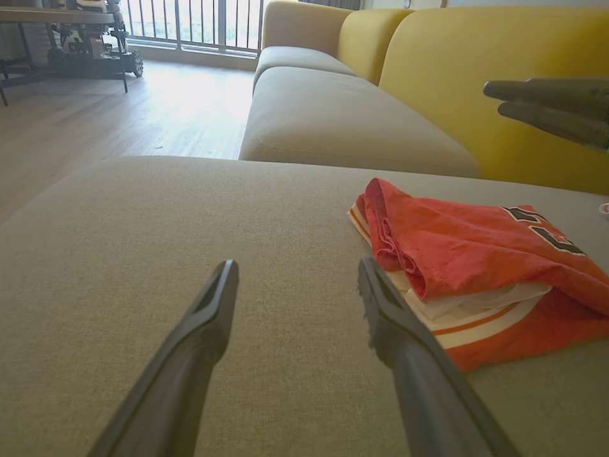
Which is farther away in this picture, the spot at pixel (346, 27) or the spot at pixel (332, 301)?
the spot at pixel (346, 27)
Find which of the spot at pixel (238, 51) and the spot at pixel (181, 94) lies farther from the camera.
the spot at pixel (238, 51)
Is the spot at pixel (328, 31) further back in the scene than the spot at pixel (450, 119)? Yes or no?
yes
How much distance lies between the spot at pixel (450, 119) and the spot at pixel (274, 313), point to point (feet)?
2.9 feet
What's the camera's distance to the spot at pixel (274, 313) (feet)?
0.8 feet
